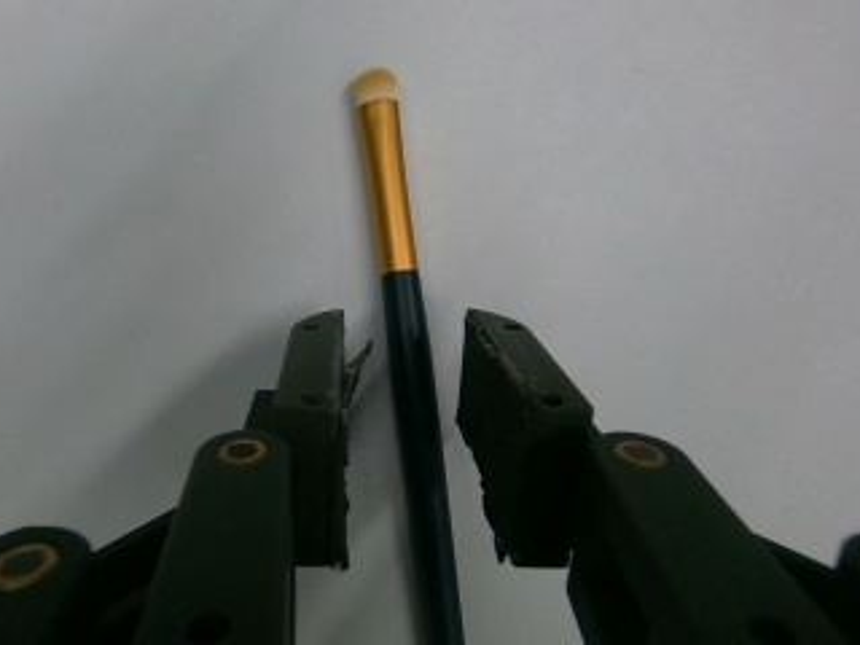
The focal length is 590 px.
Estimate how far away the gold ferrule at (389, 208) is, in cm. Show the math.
Physical size ≈ 3.5 cm
Edge pixels: (377, 100), (397, 271)
Apparent size = sqrt((397 - 377)^2 + (271 - 100)^2) = 172 px
Depth = focal length * physical size / apparent size = 590 * 3.5 / 172 = 12.0 cm
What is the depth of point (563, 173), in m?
0.128
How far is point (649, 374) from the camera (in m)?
0.125
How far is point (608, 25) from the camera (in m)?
0.134
